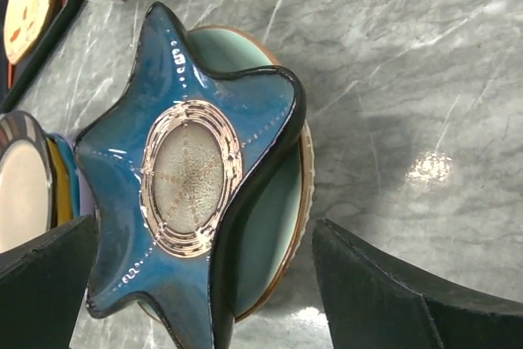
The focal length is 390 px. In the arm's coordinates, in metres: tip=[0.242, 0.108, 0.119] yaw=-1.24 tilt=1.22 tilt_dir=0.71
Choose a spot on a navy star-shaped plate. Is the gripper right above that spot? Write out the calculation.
Navy star-shaped plate: at (175, 162)
Where the gripper would land: (301, 231)
Gap right in the image: about -0.098 m
Gap up in the image: about 0.051 m
Image right, in the arm's axes = (cos(yaw), sin(yaw)) = (cos(-1.24), sin(-1.24)) = (0.325, -0.946)
Image up, in the arm's axes = (-sin(yaw), cos(yaw)) = (0.946, 0.325)
Move = gap right * image right + gap up * image up = -0.098 * (0.325, -0.946) + 0.051 * (0.946, 0.325) = (0.016, 0.109) m
Target = tip + move = (0.242, 0.108) + (0.016, 0.109) = (0.258, 0.217) m
Length of the move = sqrt(0.016^2 + 0.109^2) = 0.110 m
Lined up (within 0.02 m)? 0.110 >= 0.02, so no
